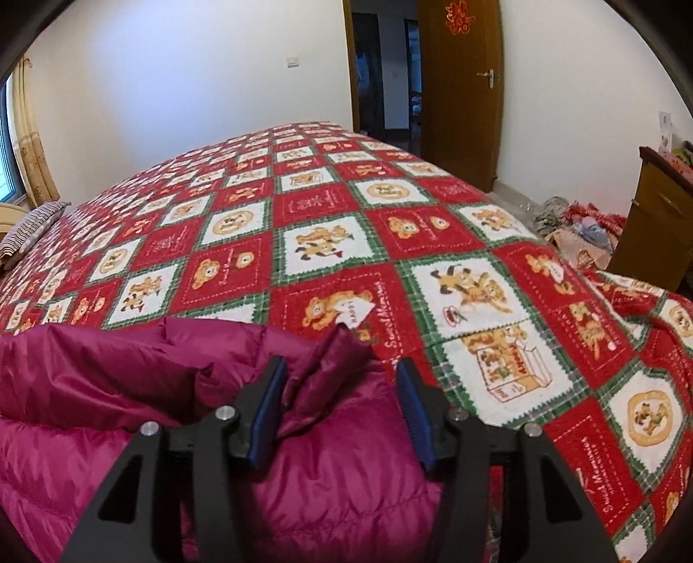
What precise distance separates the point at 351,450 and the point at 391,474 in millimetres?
17

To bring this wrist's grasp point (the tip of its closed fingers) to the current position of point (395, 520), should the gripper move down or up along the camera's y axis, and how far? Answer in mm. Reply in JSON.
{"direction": "down", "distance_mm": 32}

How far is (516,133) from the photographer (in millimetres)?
1298

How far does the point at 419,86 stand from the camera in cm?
288.8

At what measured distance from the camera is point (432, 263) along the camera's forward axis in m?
0.202

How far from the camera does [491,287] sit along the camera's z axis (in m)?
0.177

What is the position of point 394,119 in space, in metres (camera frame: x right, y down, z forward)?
(0.845, -2.615, 3.266)

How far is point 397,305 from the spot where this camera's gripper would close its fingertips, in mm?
66

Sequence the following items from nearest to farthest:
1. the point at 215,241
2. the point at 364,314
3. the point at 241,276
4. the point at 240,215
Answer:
the point at 364,314 → the point at 241,276 → the point at 215,241 → the point at 240,215

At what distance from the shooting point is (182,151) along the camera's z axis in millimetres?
1534

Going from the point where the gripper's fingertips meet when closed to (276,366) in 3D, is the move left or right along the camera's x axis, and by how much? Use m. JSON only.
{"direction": "left", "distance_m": 0.024}

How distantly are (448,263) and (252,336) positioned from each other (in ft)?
0.516

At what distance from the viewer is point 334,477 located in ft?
0.233

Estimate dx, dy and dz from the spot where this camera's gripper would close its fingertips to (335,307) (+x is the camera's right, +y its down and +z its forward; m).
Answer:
(-0.003, -0.028, 0.049)

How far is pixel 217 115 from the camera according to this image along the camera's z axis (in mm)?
1467

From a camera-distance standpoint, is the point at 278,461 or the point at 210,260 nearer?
the point at 278,461

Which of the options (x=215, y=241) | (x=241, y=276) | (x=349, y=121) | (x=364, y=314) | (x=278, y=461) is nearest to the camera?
(x=278, y=461)

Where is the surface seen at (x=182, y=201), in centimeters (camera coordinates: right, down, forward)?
(-27.4, -16.7, 39.2)

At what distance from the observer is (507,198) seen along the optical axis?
160.0 cm

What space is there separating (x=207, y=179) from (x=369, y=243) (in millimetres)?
437

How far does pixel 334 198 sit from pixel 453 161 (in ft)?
7.279

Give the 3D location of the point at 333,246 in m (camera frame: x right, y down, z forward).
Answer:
(-0.004, -0.043, 0.232)

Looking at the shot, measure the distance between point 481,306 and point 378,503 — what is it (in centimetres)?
14.4

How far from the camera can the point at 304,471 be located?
0.236 feet

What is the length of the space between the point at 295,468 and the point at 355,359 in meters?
0.053

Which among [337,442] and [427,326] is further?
[427,326]

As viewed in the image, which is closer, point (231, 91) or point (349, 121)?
point (231, 91)
